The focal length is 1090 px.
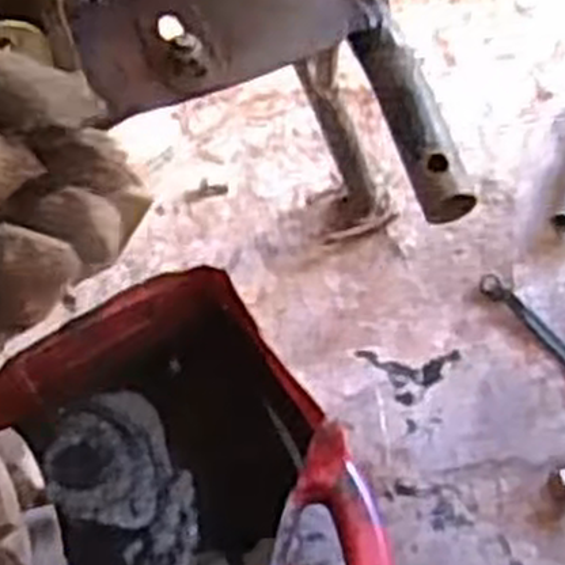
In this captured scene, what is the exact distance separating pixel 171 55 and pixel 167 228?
377 millimetres

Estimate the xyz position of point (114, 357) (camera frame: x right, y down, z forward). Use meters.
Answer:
(-0.110, 0.049, 0.712)

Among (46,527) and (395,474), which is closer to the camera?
(46,527)

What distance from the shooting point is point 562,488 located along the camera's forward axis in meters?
0.712

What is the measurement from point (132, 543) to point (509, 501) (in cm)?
24.9

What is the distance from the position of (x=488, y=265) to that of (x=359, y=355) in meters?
0.121

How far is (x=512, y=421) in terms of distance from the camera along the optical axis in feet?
2.438

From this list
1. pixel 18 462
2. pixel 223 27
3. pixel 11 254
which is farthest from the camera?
pixel 18 462

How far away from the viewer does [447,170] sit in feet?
1.409

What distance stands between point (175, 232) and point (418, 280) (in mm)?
183

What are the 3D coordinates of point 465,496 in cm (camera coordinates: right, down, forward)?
(12.2, 14.2, 72.0)

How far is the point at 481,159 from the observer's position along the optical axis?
2.763ft

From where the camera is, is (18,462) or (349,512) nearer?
(18,462)

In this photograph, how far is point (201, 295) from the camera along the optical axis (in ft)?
2.335

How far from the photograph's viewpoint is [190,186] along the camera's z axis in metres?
0.829

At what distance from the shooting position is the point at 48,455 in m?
0.704

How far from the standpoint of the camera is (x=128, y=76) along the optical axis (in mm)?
438

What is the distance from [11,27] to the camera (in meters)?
0.362

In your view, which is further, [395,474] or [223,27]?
[395,474]

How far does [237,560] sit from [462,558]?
147 mm

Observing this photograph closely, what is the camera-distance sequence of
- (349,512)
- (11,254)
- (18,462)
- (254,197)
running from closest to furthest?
(11,254)
(18,462)
(349,512)
(254,197)

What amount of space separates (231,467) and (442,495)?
0.466 ft

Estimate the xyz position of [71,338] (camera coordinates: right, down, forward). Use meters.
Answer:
(-0.136, 0.036, 0.701)
